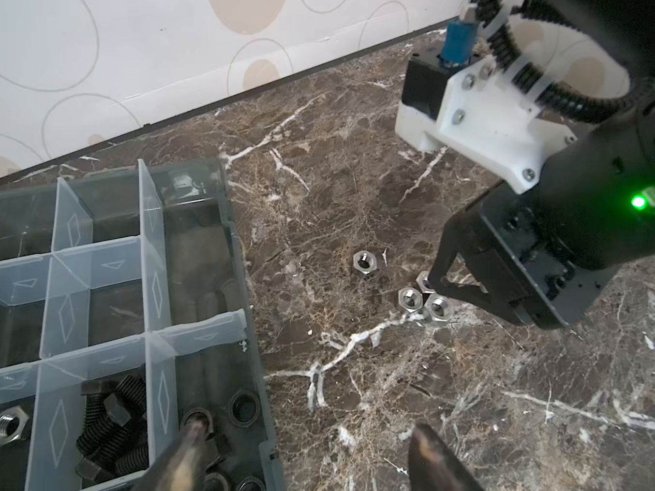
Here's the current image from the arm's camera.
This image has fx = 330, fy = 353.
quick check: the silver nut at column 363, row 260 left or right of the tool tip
right
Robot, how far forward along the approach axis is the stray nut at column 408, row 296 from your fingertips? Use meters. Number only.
0.183
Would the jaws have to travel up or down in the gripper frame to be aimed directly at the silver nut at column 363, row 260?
down
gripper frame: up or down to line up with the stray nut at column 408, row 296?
down
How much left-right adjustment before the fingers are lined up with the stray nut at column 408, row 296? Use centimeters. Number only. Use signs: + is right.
+9.2
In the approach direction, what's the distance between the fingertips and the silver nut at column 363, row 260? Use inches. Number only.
8.3
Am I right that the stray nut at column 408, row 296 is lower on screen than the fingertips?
no
